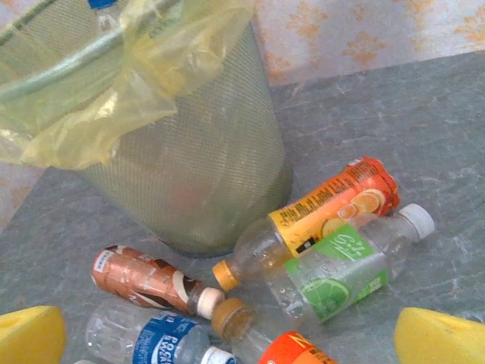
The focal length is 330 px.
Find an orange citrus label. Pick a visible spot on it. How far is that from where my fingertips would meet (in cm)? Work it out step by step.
Where the fingertips would meet: at (230, 322), depth ≈ 9.3 cm
Orange citrus label: at (364, 187), depth ≈ 32.5 cm
Forward = object depth − fingertip depth = 32.5 − 9.3 = 23.2 cm
Right of the fingertips ≈ 13.3 cm
Down from the fingertips ≈ -4.5 cm
Straight-line distance = √(forward² + right² + down²) = √(23.2² + 13.3² + (-4.5)²) = 27.1 cm
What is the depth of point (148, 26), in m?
0.199
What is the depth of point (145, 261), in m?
0.385
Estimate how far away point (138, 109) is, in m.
0.229
